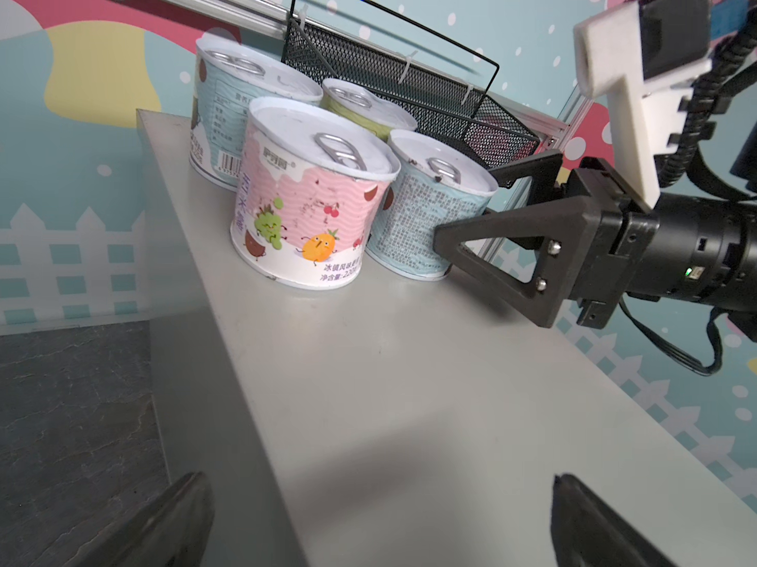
- Tell me the horizontal and vertical moves to align the end effector with the pink can.
- Approximately 1.2 inches to the left and 2.0 inches up.
- How far is the pink can beyond where the jaws currently end, along the gripper axis?
- Still 3.5 inches.
